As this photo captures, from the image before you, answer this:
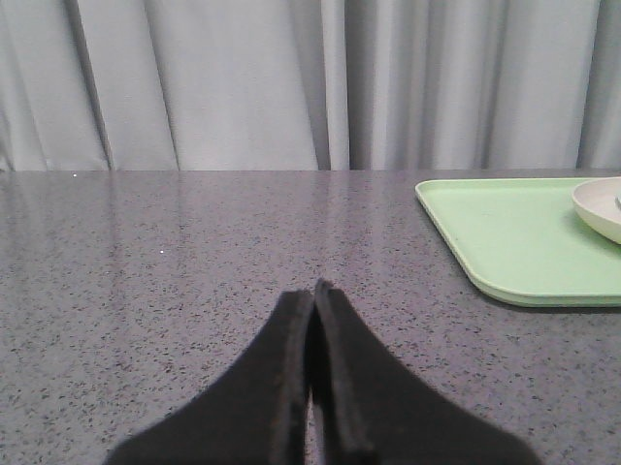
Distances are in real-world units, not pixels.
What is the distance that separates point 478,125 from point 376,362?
0.63 m

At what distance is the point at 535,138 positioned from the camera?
649 mm

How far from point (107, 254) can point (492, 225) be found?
0.35 metres

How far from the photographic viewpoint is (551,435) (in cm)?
21.2

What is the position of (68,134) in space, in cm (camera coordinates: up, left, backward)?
(10.4, 32.8, -64.8)

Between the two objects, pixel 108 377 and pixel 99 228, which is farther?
pixel 99 228

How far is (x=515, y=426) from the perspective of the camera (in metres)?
0.22

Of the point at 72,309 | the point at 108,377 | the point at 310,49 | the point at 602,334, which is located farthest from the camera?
the point at 310,49

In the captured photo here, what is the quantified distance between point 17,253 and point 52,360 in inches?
7.22

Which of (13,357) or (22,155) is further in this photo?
(22,155)

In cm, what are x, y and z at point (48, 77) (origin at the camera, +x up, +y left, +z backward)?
(17.3, 33.9, -61.9)

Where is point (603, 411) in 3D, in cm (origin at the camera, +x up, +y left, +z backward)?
(-9.4, -13.7, -22.5)

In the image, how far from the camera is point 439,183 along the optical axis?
0.55 meters

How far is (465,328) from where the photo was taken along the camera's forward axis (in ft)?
0.95

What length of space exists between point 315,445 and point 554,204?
385mm

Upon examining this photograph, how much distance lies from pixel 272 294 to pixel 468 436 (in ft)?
0.91

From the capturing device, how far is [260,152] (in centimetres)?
65.8

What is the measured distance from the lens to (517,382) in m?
0.24

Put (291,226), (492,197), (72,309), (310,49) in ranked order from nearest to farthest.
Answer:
(72,309), (291,226), (492,197), (310,49)

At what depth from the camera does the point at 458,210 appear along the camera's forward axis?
1.599ft

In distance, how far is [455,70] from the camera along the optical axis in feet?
2.03

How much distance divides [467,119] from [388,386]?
24.29 inches

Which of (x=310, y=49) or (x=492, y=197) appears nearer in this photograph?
(x=492, y=197)
